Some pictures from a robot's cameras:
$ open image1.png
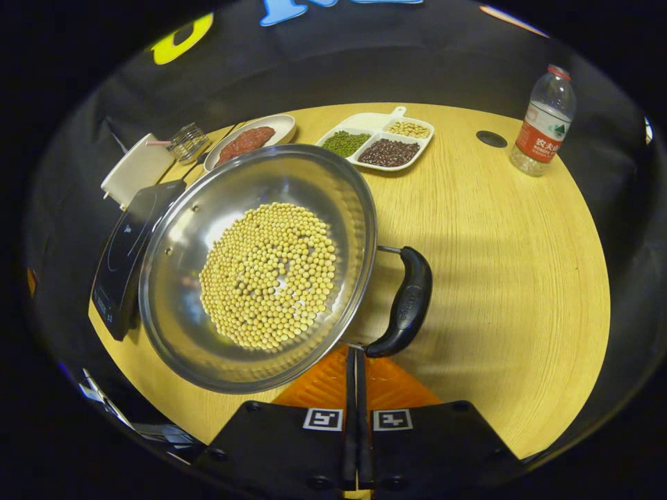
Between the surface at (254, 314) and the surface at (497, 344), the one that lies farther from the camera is the surface at (254, 314).
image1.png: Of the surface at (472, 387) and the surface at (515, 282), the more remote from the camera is the surface at (515, 282).
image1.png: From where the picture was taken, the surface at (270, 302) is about 20.2cm away.
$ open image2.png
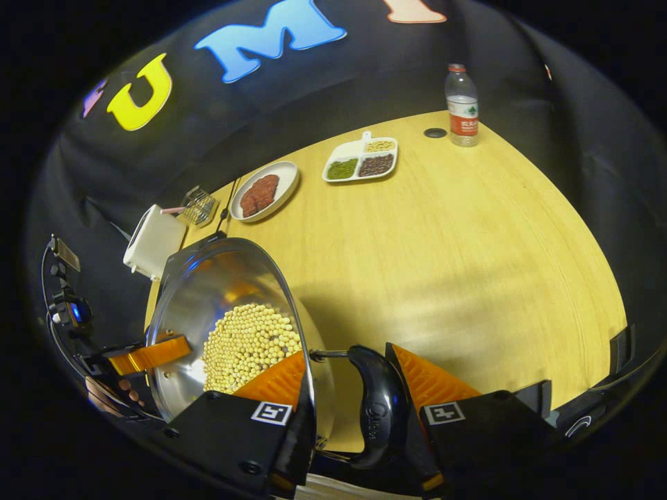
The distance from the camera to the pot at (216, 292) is 23.6cm.
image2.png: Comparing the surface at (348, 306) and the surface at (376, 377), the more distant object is the surface at (348, 306).
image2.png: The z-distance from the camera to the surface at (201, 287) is 23.4cm.
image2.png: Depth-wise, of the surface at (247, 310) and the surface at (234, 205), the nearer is the surface at (247, 310).
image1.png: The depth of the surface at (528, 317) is 13.6cm.
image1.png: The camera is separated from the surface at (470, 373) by 13.1cm.
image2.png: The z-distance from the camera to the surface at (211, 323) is 23.9cm.
